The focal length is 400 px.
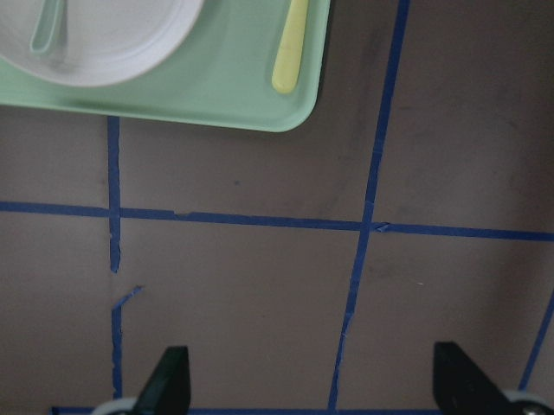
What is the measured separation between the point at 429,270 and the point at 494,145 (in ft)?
0.46

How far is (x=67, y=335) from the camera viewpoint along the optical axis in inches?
16.14

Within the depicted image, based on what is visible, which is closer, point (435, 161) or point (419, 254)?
point (435, 161)

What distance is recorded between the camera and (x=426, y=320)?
1.460 ft

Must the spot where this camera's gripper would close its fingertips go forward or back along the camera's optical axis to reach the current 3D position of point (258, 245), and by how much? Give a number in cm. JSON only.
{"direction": "forward", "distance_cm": 23.8}

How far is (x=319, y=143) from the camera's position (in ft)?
1.22

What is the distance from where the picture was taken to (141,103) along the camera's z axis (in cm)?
34.2

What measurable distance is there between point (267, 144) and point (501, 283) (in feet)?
0.98

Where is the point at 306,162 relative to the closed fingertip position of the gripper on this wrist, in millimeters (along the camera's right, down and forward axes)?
(15, -101, 216)

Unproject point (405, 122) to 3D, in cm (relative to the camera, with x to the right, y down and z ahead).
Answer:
(11.8, -8.0, 37.3)

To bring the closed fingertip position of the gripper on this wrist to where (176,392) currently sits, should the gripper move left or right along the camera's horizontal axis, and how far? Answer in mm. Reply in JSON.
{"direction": "left", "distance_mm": 45}

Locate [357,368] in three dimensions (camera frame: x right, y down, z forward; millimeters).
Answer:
(91, 182, 457)

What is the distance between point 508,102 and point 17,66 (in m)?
0.42

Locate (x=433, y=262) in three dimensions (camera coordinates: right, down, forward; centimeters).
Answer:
(16.3, 5.6, 42.2)

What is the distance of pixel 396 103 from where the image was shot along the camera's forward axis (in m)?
0.37

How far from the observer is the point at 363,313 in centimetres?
43.5

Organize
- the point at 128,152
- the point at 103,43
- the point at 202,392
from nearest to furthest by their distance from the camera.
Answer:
the point at 103,43 → the point at 128,152 → the point at 202,392

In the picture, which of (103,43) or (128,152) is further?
(128,152)

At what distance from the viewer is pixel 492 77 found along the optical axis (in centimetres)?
36.7

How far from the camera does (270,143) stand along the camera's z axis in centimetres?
36.8

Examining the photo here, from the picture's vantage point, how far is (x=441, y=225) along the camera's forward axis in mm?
410

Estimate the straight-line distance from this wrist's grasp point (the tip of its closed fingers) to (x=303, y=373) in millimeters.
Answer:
320

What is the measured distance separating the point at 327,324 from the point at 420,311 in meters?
0.10

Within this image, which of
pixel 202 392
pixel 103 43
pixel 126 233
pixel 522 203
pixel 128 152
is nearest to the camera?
pixel 103 43

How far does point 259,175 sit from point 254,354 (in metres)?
0.20

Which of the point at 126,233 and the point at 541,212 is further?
the point at 541,212

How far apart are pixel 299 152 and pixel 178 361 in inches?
10.46
